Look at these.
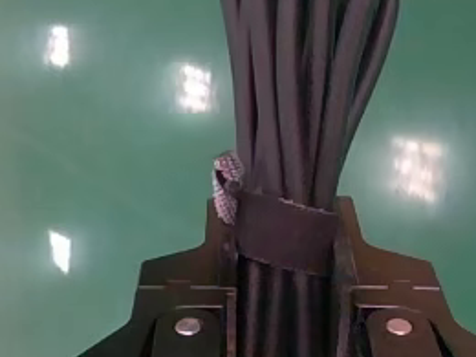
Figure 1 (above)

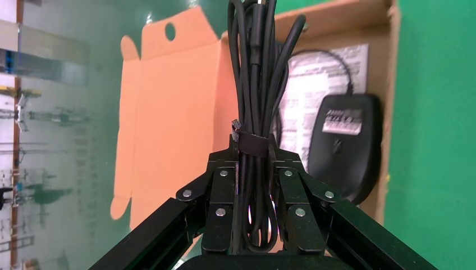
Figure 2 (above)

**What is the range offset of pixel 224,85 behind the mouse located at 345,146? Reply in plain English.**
Depth difference is 10.7 centimeters.

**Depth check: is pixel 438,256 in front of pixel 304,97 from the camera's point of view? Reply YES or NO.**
YES

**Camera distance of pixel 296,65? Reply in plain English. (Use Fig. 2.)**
26.4 centimeters.

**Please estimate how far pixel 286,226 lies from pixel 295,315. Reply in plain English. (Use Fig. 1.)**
I get 1.8 centimeters.

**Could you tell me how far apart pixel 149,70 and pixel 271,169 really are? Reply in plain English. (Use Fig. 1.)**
Just about 42.3 centimeters.

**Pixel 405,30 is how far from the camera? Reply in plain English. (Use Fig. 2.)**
It's 20.1 centimeters away.

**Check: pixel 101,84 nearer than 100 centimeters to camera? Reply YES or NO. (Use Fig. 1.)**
YES

